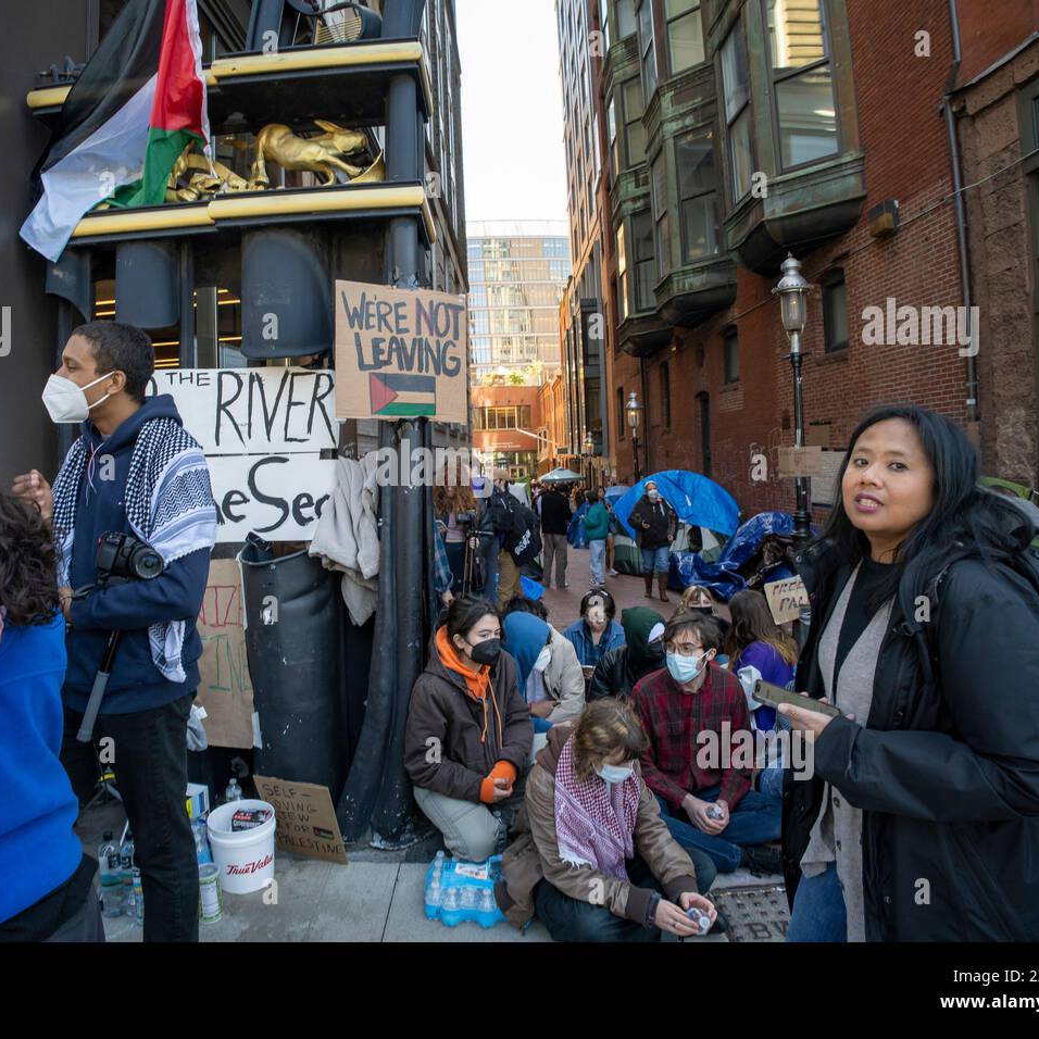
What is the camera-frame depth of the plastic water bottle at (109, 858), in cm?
344.1
